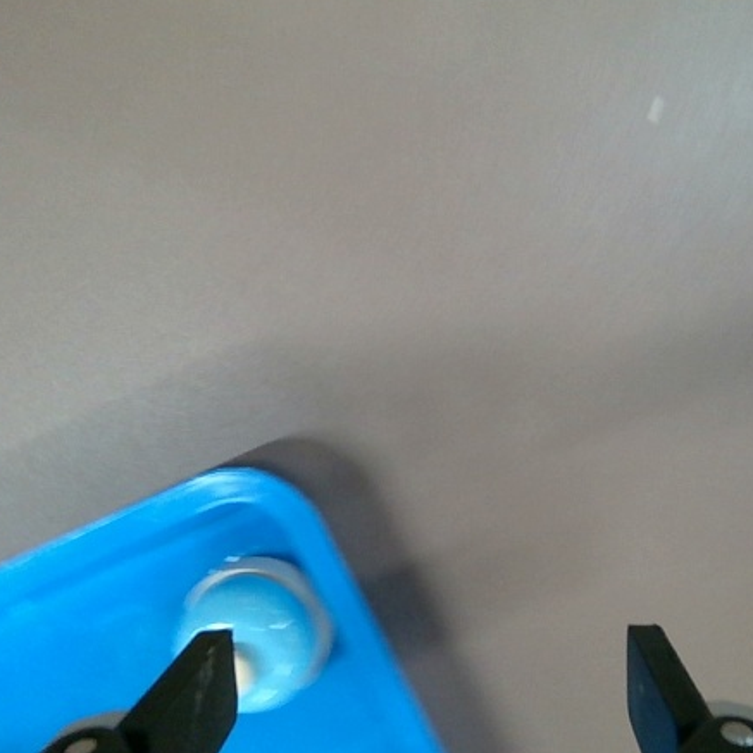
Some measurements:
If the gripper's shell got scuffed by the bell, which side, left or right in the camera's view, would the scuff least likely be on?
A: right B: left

A: right

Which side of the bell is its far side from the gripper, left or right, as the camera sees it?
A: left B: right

A: left

